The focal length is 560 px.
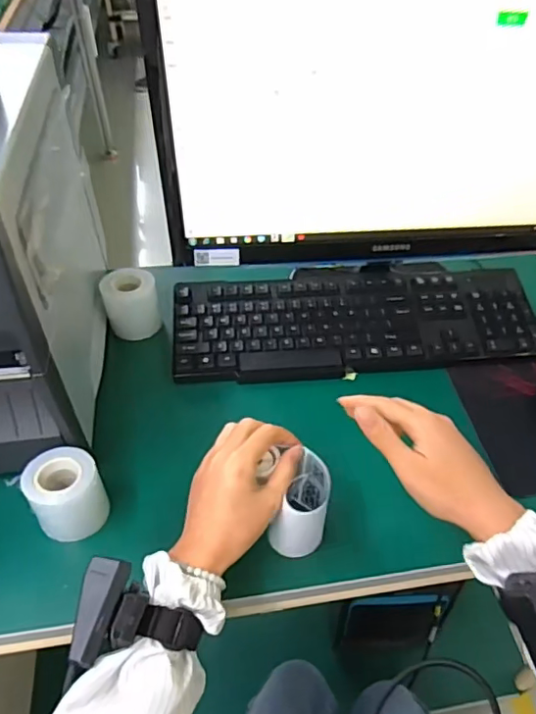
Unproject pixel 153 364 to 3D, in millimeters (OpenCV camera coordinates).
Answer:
(-133, 12, 667)

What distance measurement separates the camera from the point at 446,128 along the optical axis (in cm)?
60.3

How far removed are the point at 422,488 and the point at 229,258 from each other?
14.74 inches

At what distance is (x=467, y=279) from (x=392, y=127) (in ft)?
0.716

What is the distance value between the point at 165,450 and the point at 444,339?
343 millimetres

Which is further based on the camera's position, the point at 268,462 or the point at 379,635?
the point at 379,635

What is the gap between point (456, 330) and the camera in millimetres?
659

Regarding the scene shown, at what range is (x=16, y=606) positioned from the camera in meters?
0.590

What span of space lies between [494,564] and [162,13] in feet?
1.713

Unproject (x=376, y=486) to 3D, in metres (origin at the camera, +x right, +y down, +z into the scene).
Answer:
(0.105, 0.125, 0.519)

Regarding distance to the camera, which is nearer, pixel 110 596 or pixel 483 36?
pixel 110 596

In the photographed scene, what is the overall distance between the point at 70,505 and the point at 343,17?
494 millimetres

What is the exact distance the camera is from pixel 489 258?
79.7 cm

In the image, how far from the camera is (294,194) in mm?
629

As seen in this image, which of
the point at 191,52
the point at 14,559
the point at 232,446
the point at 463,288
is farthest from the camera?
the point at 463,288

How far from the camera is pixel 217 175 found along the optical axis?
61.1 centimetres

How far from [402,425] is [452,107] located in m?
0.359

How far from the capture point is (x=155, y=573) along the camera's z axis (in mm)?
398

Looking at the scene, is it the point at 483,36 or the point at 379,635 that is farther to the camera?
the point at 379,635

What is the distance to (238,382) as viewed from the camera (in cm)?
64.2

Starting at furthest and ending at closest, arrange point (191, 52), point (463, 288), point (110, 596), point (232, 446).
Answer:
point (463, 288) → point (191, 52) → point (232, 446) → point (110, 596)

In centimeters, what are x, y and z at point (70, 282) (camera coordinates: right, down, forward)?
(-20.4, -7.3, 60.7)

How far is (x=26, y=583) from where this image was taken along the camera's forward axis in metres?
0.613
